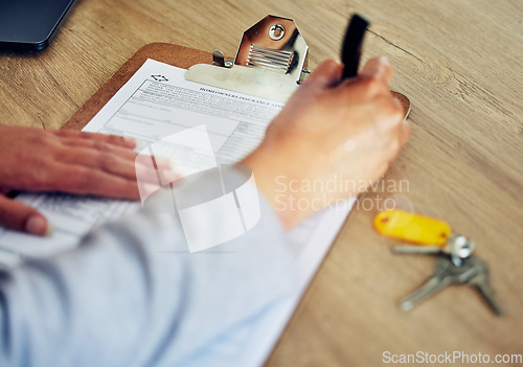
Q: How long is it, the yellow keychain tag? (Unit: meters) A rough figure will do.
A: 0.05
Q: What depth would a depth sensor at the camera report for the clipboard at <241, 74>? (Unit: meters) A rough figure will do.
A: 0.54
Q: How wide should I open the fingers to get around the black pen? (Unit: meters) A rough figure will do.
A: 0.01
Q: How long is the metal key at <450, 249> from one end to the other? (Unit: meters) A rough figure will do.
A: 0.05
